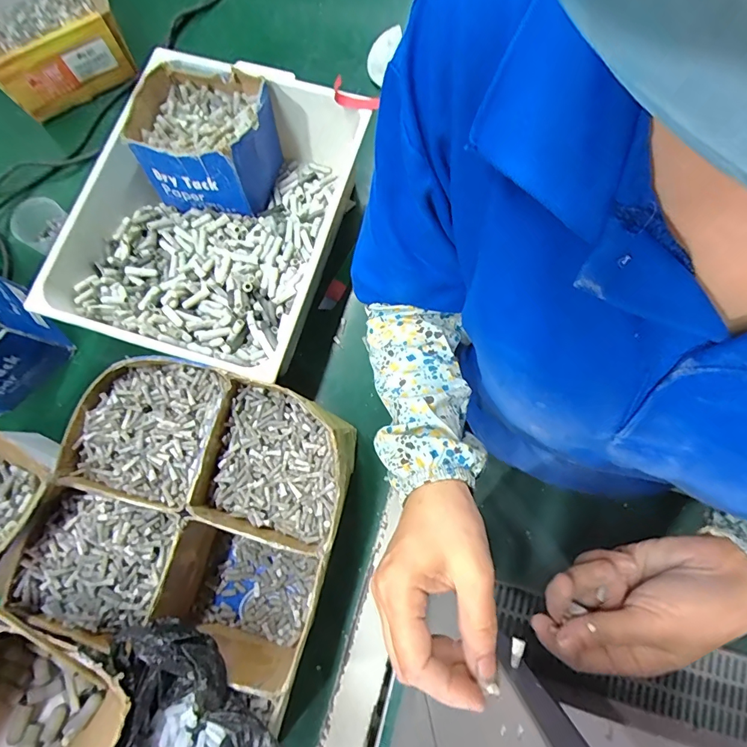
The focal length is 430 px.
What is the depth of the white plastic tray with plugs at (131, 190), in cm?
53.4
